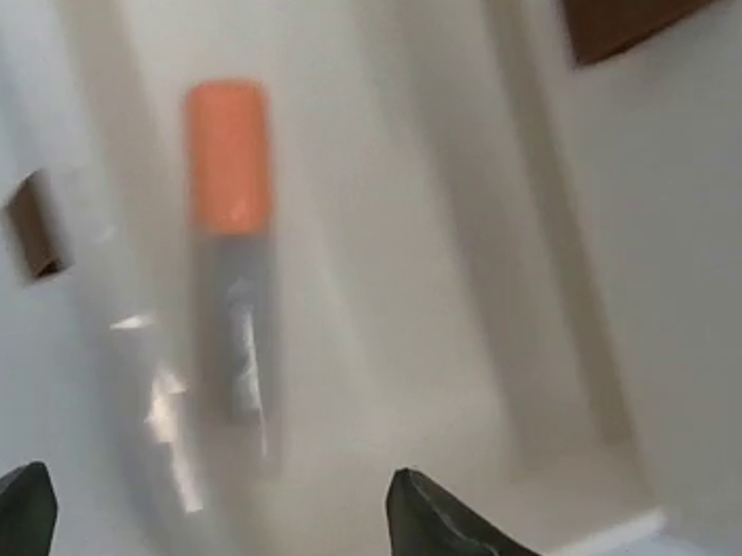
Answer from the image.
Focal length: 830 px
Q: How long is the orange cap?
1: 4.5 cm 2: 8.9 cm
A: 1
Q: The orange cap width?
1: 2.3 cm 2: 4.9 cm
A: 1
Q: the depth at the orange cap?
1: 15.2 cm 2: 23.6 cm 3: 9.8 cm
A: 2
